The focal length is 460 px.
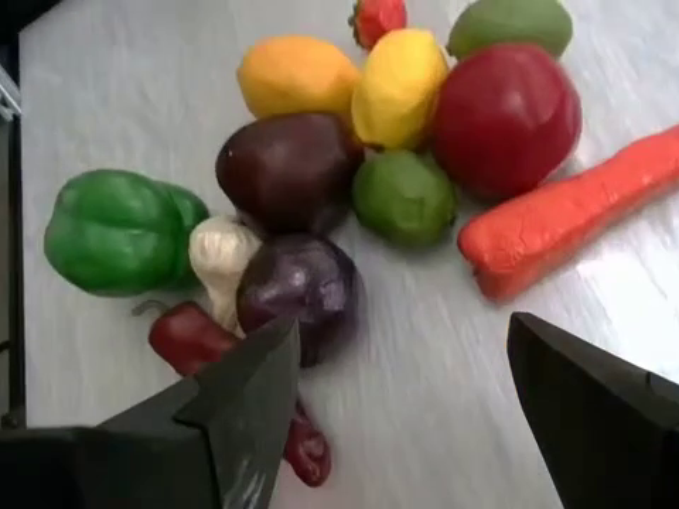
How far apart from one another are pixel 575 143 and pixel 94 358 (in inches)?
12.72

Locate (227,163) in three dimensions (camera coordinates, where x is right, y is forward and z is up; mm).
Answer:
(-57, 236, 47)

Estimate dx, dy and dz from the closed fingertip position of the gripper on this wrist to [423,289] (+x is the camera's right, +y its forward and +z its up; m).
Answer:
(0.029, 0.131, 0.001)

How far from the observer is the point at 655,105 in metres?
0.22

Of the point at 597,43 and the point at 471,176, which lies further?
the point at 597,43

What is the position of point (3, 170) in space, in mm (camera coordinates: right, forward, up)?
(-309, 432, 78)

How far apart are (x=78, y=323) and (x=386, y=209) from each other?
0.25 metres

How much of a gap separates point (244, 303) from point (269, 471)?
5.40 inches

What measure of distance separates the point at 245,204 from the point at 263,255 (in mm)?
28

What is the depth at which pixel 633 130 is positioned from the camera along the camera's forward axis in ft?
0.72

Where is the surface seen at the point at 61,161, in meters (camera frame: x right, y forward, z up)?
(-0.236, 0.398, 0.079)

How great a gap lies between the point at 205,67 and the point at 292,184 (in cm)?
18.9

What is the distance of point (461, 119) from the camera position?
20.1 cm

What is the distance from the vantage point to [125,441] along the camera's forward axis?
44mm

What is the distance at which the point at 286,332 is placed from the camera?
9.5 cm

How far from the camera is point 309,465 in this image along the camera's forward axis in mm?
214

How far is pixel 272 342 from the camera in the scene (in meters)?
0.09

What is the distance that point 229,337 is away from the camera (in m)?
0.26

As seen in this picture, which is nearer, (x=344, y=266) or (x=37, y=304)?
(x=344, y=266)

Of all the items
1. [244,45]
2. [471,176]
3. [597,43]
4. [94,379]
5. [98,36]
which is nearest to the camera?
[471,176]

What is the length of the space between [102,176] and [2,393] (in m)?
0.20

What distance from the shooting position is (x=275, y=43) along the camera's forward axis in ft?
0.86

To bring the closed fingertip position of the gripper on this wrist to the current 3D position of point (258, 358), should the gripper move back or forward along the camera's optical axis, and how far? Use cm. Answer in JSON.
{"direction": "back", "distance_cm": 2.7}

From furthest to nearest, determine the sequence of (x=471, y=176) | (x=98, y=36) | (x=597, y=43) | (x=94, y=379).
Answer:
(x=98, y=36) → (x=94, y=379) → (x=597, y=43) → (x=471, y=176)

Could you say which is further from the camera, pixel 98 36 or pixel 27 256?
pixel 98 36

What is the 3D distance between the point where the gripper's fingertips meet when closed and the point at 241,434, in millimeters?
49

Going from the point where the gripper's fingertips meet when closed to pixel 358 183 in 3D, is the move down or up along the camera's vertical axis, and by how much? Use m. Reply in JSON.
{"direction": "up", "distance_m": 0.055}
